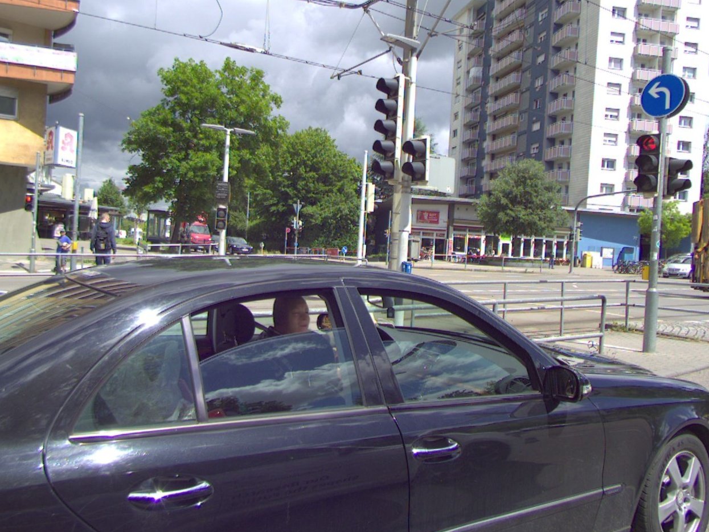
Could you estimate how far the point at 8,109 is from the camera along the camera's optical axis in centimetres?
2259

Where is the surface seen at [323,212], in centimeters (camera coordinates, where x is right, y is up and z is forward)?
(-343, 549, 5933)

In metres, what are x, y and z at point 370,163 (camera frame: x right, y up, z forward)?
(0.20, 1.34, 7.61)

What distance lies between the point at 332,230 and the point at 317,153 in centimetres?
931

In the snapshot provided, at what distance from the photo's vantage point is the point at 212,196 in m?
13.9

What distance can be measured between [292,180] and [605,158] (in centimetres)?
3616

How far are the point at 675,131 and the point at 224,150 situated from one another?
60.0 meters

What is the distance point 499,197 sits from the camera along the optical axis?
162 ft

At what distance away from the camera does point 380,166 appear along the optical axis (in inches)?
294

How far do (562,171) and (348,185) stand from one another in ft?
89.7

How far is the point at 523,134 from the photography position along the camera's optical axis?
7599 centimetres

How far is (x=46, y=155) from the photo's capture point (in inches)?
862

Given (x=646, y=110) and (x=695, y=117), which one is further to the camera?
(x=695, y=117)

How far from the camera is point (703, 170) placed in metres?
83.4

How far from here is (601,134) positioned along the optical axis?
218 feet

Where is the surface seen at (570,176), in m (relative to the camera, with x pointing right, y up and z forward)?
(25.30, 10.16, 68.40)

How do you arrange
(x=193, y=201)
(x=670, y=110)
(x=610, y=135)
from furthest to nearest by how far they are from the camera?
1. (x=610, y=135)
2. (x=193, y=201)
3. (x=670, y=110)

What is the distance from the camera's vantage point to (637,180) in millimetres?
8336

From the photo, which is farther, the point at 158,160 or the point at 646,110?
the point at 158,160

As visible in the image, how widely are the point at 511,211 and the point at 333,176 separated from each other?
2164 cm

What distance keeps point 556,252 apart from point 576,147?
1518cm

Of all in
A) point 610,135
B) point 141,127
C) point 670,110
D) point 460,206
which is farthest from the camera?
point 610,135
